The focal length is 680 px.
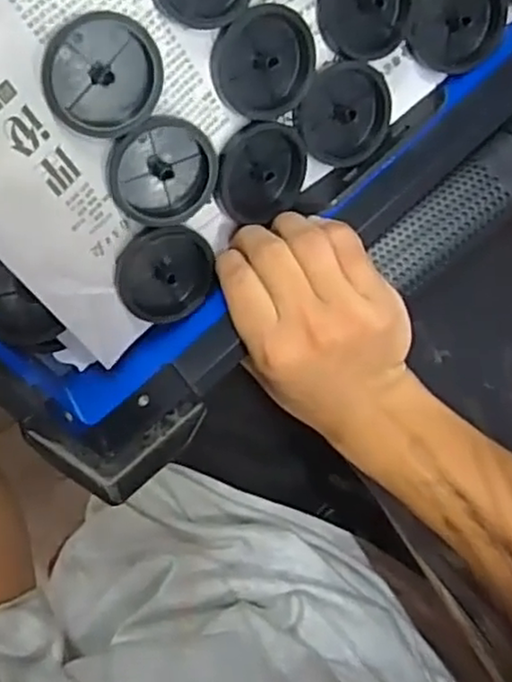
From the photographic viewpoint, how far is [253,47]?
320mm

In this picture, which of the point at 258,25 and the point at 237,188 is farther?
the point at 237,188

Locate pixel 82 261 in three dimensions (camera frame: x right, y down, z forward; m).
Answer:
(-0.087, -0.041, 0.327)

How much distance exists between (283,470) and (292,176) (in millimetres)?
300

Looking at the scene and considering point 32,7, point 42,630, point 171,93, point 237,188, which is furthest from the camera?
point 42,630

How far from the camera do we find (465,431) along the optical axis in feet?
1.24

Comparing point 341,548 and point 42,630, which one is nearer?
point 42,630

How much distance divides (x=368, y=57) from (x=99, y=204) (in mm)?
161

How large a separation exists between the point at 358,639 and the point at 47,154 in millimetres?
401

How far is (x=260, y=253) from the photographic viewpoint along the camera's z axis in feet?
1.08

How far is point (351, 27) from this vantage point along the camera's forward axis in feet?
1.13

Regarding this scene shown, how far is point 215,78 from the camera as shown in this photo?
32.1 cm

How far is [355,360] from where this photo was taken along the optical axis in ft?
1.12

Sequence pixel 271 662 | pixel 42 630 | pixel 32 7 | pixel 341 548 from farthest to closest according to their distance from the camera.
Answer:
pixel 341 548 → pixel 271 662 → pixel 42 630 → pixel 32 7

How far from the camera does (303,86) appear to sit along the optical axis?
0.34 meters

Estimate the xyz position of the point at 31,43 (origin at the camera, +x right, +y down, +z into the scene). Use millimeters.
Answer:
(-97, -129, 272)

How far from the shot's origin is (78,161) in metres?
0.30

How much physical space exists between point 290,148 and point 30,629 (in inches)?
11.88

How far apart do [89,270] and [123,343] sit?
5.1 cm

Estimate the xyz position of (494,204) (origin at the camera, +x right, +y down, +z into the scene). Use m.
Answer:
(0.118, -0.071, 0.356)

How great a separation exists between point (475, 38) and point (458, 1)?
0.02 meters

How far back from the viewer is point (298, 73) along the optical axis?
1.111 ft

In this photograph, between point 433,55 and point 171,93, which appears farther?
point 433,55
